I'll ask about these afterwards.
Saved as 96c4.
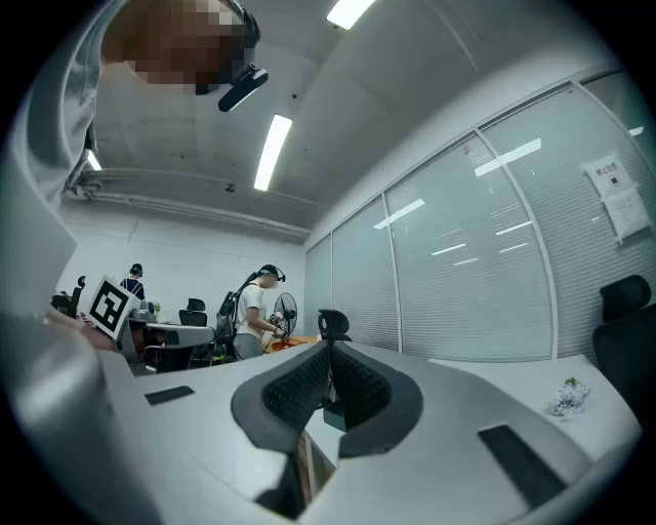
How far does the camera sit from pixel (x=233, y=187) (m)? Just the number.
2.30
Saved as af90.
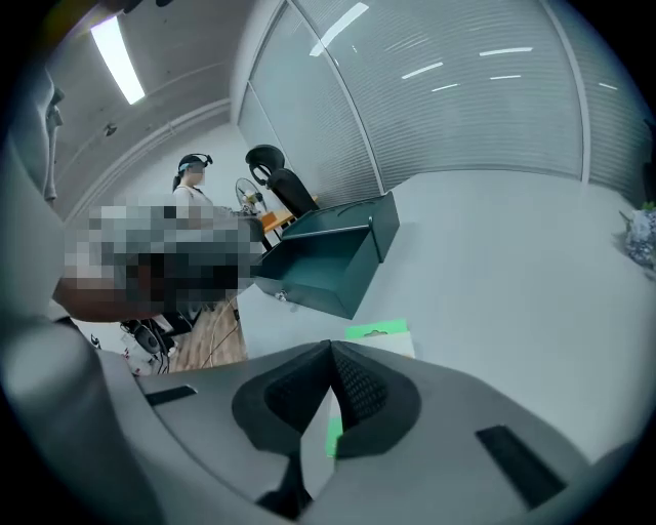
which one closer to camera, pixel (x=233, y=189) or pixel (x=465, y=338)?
pixel (x=465, y=338)
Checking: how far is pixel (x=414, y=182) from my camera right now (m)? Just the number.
0.62
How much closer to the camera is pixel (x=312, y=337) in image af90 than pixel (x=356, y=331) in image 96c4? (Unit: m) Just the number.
1.63
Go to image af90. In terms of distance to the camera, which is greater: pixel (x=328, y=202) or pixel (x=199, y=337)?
pixel (x=199, y=337)
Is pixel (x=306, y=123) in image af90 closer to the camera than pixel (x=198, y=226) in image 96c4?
yes
